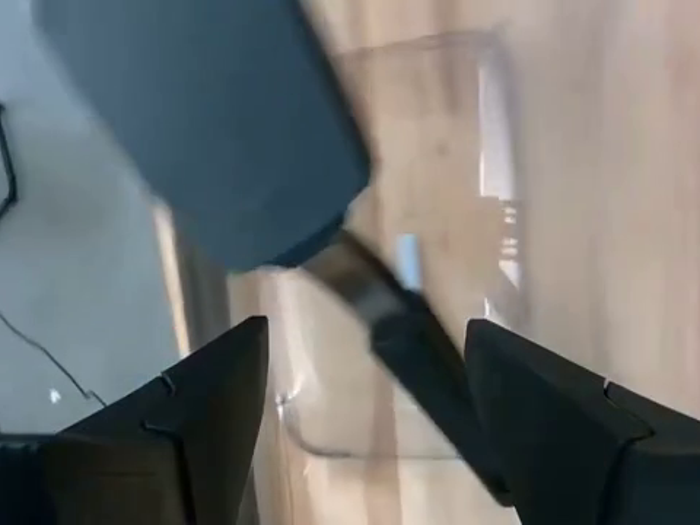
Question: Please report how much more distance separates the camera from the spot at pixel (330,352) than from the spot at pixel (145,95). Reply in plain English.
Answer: I'd say 12.7 cm.

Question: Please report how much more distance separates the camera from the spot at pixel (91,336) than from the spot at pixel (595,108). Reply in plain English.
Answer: I'd say 111.1 cm.

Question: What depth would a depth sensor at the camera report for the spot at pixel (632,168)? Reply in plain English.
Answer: That's 23.2 cm.

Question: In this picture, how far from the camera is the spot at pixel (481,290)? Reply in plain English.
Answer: The depth is 25.5 cm.

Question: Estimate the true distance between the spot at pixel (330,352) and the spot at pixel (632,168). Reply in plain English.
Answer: ~18.2 cm

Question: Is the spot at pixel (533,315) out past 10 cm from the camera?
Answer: Yes

